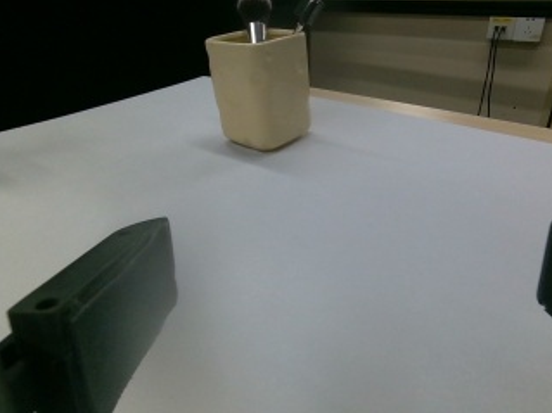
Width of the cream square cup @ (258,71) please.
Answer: Roughly 3.8 in.
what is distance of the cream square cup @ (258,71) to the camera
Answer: Roughly 13.7 in.
